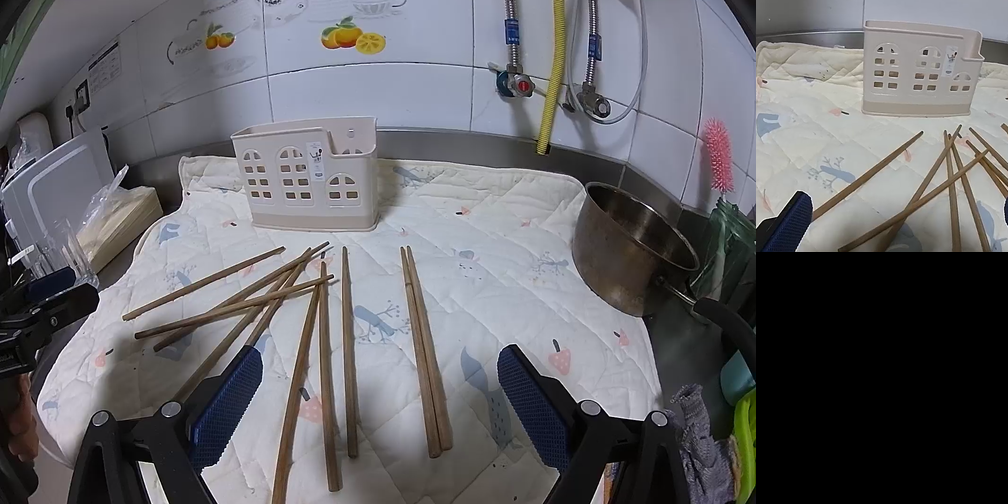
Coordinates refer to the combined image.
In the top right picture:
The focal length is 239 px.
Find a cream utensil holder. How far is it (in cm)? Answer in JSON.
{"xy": [920, 70], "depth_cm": 35.1}
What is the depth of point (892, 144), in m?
0.332
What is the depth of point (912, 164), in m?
0.301
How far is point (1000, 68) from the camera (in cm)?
50.3
